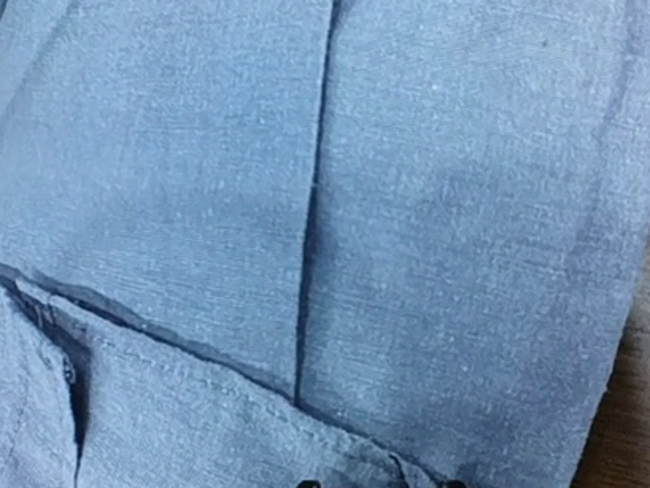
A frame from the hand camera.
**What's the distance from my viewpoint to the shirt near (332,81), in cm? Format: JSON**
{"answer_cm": 10.0}

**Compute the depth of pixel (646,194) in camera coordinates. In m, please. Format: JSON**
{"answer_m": 0.080}

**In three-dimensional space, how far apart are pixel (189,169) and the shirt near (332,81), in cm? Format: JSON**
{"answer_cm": 3.5}

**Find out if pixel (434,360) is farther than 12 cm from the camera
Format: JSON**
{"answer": false}

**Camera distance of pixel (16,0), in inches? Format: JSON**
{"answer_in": 6.2}

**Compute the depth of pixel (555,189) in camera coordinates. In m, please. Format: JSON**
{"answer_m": 0.082}

